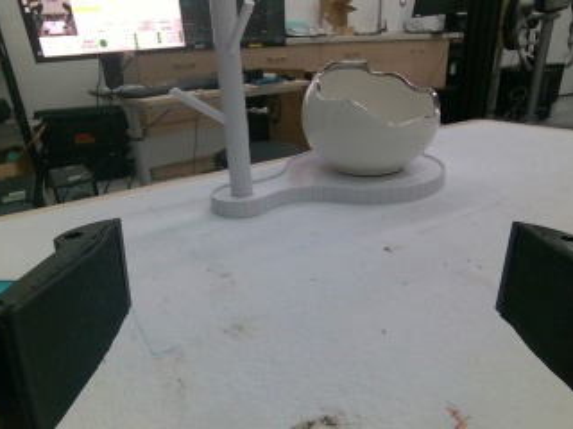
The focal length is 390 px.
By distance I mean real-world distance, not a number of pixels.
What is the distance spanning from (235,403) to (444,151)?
0.456 metres

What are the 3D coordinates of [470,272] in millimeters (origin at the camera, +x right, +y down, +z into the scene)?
(116, 37, 248)

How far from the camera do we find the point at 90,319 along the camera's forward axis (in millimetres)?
72

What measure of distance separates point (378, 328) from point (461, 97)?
3082mm

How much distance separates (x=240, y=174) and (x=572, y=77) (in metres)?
5.327

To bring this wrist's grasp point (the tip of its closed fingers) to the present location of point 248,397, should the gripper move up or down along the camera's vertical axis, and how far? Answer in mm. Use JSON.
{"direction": "down", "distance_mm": 71}

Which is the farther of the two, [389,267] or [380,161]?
[380,161]

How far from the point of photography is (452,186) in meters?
0.391

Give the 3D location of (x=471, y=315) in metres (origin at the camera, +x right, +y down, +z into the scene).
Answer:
(0.099, 0.054, 0.209)

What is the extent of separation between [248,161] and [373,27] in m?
3.223

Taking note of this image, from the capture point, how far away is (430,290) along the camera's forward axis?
0.232 m

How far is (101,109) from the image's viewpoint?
2357mm

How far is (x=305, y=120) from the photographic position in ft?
1.274

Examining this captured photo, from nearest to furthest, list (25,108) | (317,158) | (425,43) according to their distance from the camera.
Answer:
(317,158) → (25,108) → (425,43)

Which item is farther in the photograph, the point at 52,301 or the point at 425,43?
the point at 425,43

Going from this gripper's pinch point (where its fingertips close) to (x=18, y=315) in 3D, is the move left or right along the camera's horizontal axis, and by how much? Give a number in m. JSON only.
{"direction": "left", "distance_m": 0.043}

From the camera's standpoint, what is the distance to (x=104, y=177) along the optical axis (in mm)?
2504

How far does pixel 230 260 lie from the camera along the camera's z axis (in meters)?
0.274

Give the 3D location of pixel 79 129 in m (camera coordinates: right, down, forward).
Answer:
(-1.276, -0.525, 2.348)

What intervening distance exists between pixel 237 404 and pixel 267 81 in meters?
1.597

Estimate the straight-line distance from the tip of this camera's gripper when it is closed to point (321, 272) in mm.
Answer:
145

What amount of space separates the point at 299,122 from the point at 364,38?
1048 mm

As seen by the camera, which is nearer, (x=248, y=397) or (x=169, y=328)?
(x=248, y=397)

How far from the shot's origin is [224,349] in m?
0.192

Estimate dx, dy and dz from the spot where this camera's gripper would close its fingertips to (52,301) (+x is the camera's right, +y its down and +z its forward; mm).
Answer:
(-43, 6, -53)

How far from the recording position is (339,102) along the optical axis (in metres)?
0.346

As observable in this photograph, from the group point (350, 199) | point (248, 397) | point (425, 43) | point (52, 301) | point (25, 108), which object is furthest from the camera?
point (425, 43)
